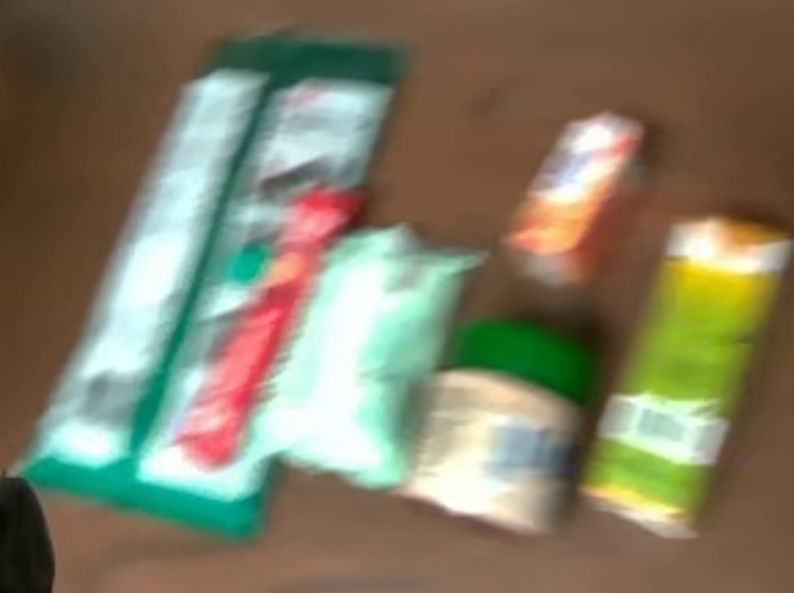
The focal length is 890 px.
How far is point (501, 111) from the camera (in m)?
0.518
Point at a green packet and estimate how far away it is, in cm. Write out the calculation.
Pixel: (273, 135)
Endpoints: (134, 509), (284, 35)
Span in the image = √((284 − 134)² + (509 − 35)²) = 497 px
Actual span ≈ 29.5 cm
Depth = focal length × actual span / span in the image = 890 × 29.5 / 497 = 52.8 cm
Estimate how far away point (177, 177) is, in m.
0.536
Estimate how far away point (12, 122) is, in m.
0.605
